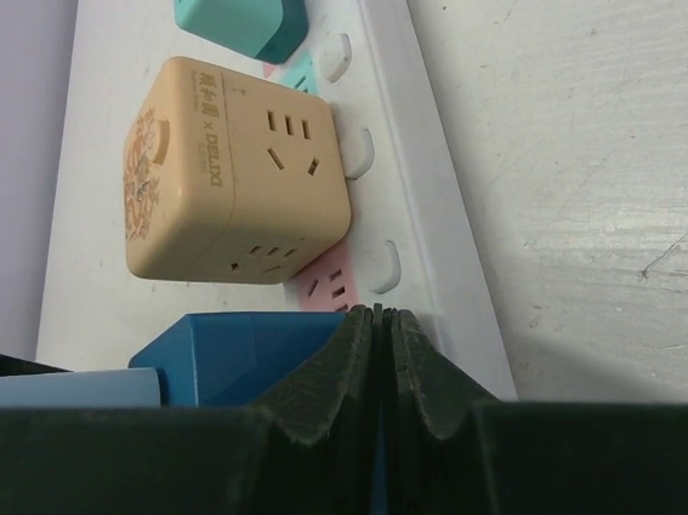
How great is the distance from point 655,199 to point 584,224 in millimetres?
21

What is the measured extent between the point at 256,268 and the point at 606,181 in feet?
0.39

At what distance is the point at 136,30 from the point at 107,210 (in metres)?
0.17

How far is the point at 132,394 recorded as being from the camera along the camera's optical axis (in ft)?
0.49

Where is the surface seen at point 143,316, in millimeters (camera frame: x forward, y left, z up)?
(421, 153, -46)

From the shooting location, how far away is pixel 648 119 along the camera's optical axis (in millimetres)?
137

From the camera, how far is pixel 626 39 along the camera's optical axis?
0.14 m

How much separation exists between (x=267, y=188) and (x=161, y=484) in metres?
0.14

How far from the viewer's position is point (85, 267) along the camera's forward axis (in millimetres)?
568

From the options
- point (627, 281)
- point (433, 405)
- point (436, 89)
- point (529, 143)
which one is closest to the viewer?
point (433, 405)

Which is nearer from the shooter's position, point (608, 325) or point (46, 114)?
point (608, 325)

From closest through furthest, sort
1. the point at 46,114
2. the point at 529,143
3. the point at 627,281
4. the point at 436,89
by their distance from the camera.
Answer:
the point at 627,281 → the point at 529,143 → the point at 436,89 → the point at 46,114

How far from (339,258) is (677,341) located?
107 mm

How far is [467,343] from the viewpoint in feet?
0.50

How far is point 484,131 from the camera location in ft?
0.59

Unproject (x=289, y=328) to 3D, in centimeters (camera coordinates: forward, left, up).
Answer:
(15.1, 1.5, -2.0)

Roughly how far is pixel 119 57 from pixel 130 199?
16.77 inches

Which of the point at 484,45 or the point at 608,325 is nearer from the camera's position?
the point at 608,325

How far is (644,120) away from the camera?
137 mm

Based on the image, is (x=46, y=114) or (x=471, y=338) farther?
(x=46, y=114)

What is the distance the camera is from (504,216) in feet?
0.56

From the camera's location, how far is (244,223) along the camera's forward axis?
6.37 inches

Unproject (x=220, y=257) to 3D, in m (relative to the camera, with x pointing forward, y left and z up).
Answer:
(0.177, 0.040, 0.000)
